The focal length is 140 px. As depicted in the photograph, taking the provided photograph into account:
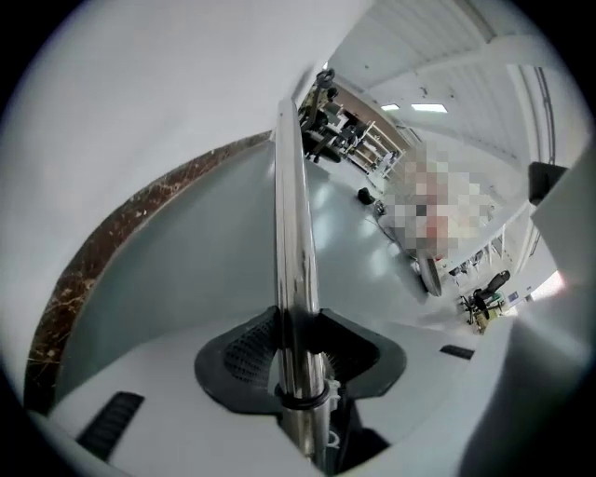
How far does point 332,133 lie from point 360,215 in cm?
77.9

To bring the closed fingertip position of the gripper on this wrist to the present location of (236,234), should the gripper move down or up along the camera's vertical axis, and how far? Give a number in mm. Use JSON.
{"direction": "up", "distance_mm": 73}

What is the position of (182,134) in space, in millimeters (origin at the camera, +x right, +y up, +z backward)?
(-327, 300, -274)

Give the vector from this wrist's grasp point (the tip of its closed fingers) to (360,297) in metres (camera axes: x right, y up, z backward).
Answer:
(0.230, -0.166, -0.386)

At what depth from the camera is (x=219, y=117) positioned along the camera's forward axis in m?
0.375

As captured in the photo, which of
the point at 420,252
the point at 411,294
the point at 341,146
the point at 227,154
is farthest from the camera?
the point at 341,146

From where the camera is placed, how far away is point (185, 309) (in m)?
0.240

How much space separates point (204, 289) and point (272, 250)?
22.5 centimetres

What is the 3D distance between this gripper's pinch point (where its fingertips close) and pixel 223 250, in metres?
0.337

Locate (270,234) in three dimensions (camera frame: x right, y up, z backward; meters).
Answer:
(-0.098, 0.022, -0.480)

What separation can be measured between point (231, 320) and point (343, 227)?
2.189ft

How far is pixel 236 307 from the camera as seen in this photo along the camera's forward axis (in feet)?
0.970

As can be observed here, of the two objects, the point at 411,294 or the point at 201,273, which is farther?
the point at 411,294

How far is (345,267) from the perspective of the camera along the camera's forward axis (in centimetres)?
55.5

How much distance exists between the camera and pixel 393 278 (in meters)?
0.711

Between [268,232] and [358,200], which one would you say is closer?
[268,232]

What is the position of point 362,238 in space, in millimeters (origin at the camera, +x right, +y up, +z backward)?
(375, 10, -790)

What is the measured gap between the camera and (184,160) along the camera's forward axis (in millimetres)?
341

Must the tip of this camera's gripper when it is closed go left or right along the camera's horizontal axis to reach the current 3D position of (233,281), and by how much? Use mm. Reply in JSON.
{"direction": "left", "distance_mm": 173}

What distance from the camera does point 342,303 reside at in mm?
440

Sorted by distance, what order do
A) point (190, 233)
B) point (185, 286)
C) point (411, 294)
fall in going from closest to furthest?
1. point (185, 286)
2. point (190, 233)
3. point (411, 294)

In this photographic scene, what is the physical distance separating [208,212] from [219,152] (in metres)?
0.321

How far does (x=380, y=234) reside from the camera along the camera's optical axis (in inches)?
39.24

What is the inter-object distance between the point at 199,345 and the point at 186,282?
0.142m

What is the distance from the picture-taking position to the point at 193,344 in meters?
0.207

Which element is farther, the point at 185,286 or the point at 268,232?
the point at 268,232

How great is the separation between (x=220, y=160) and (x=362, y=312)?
875 millimetres
